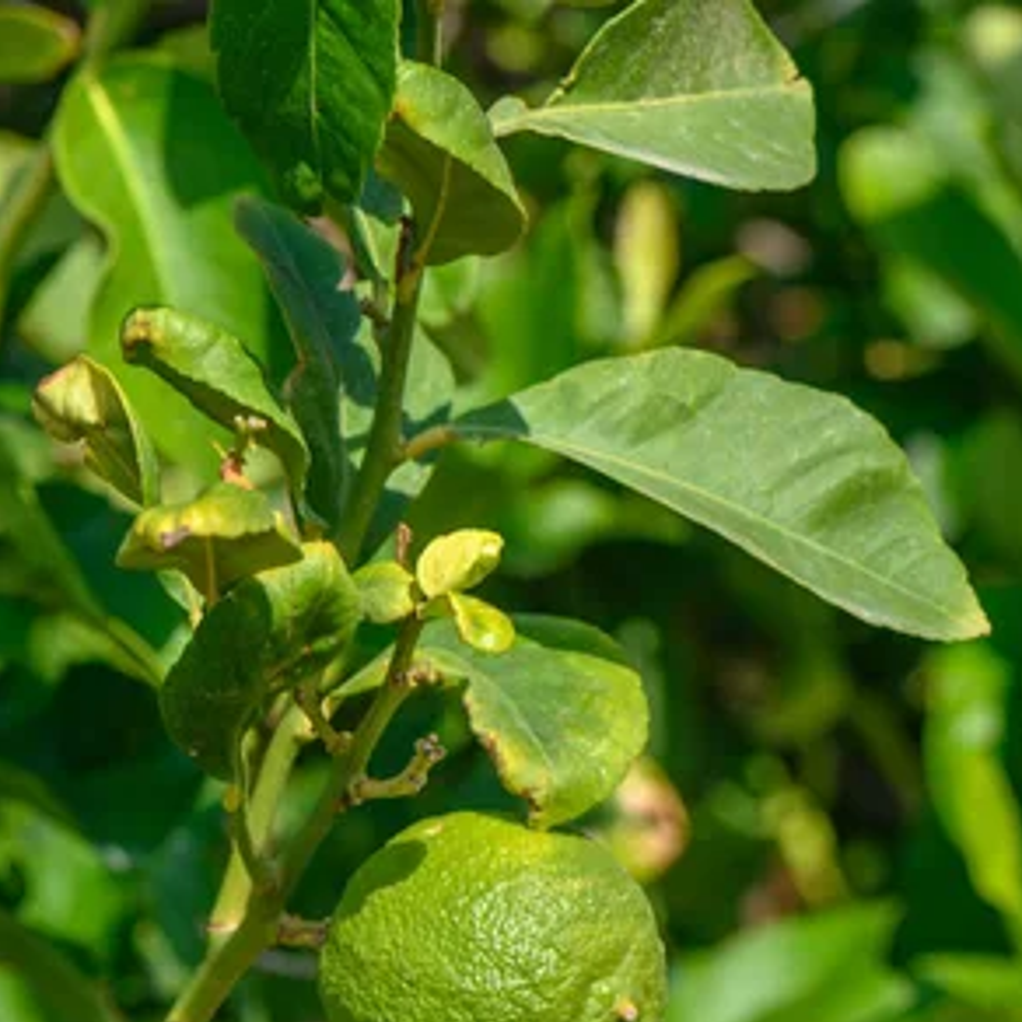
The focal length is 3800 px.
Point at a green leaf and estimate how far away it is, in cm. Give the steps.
Location: (761, 477)
Edges: (551, 379), (985, 624)
Span in pixels = √((985 − 551)² + (624 − 379)²) = 498 px
Real span ≈ 8.3 cm
Distance = focal length × real span ÷ span in pixels = 3800 × 8.3 ÷ 498 = 63.3 cm
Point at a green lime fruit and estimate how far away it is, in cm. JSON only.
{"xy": [495, 985], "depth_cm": 60.9}
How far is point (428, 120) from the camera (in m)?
0.60
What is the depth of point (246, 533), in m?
0.57
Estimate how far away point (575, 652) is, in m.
0.64
